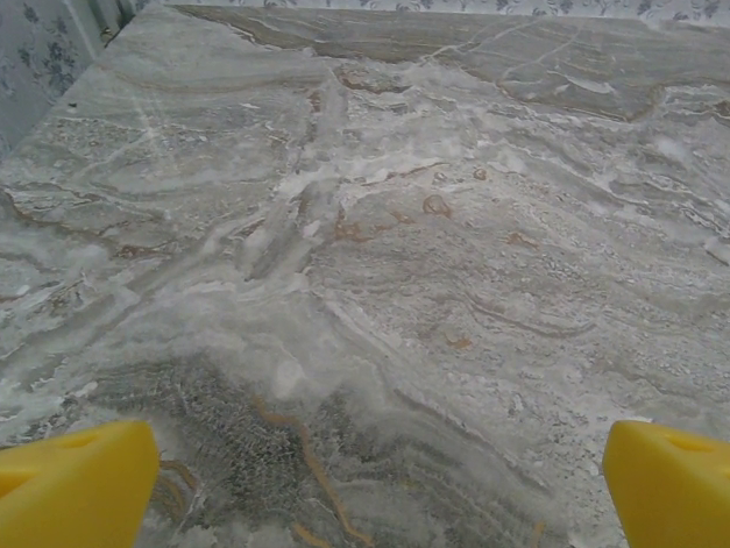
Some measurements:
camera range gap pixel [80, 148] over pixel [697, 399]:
3.9 inches
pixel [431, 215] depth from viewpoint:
8.6 inches
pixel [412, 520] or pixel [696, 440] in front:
pixel [696, 440]
